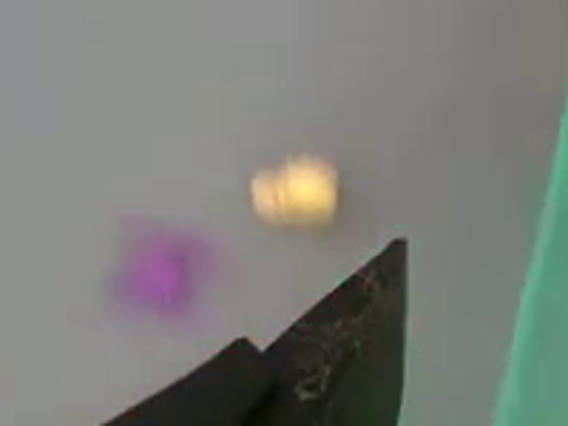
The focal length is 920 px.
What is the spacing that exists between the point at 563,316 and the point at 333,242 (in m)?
0.070

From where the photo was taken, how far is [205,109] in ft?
0.957

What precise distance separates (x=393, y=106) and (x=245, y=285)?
7.2 centimetres

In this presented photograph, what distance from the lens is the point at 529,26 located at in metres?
0.296

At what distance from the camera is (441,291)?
26.7cm

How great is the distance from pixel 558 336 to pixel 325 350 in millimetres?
200

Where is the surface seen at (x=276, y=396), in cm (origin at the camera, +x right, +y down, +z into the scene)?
(0.0, 1.3, 6.8)

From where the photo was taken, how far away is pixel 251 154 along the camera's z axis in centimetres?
28.6

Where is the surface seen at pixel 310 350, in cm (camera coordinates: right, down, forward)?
(0.2, 1.1, 7.5)

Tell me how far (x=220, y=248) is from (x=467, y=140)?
0.268 ft

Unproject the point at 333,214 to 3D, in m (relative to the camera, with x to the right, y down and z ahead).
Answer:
(0.016, 0.000, 0.276)

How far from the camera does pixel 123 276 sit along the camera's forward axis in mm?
275

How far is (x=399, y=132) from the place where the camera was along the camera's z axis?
0.285m

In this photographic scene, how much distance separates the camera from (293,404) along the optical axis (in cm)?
6.7

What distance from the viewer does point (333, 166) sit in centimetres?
28.2

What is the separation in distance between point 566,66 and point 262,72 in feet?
0.325

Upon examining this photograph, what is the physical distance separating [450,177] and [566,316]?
0.054m

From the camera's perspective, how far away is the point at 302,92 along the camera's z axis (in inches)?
11.50
